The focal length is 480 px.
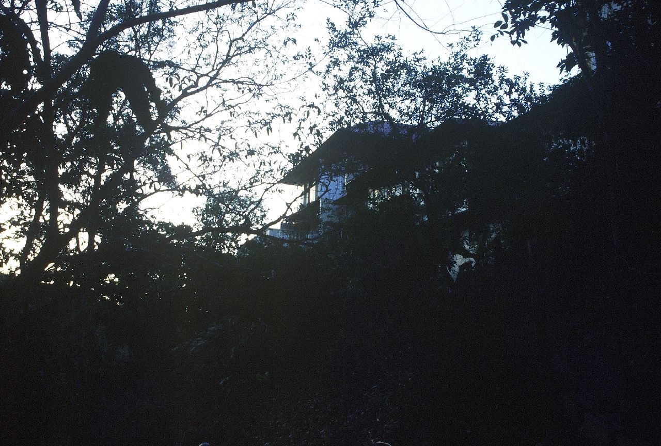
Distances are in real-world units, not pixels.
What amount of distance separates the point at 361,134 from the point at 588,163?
4.66m

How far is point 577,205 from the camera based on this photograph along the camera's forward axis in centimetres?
739

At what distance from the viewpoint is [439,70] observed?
33.3ft

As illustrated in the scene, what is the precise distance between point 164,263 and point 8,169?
144 inches

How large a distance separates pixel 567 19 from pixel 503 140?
250 cm

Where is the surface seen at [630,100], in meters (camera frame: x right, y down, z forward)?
(4.25, -1.74, 6.86)

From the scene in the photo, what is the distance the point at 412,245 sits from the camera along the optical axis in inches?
365

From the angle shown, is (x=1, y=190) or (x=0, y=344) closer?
(x=0, y=344)

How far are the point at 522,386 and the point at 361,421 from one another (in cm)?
294

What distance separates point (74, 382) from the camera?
791cm

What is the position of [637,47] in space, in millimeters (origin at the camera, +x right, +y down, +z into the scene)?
(4355, -2494, 6867)

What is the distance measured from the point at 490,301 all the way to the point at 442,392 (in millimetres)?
1726

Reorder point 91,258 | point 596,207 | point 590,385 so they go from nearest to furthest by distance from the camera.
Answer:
point 590,385 < point 596,207 < point 91,258

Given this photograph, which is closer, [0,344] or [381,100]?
[0,344]

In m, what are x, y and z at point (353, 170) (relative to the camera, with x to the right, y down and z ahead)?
(0.51, -1.16, 10.76)

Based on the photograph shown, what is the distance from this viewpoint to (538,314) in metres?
6.96

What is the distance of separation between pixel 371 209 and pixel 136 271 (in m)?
5.51

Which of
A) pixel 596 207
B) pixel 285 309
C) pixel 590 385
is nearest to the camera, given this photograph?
pixel 590 385

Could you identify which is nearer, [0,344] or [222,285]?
[0,344]

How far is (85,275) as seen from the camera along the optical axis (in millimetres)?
9016

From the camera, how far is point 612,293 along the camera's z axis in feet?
20.4

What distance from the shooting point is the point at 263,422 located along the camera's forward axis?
1017 centimetres

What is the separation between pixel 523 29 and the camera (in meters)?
6.78
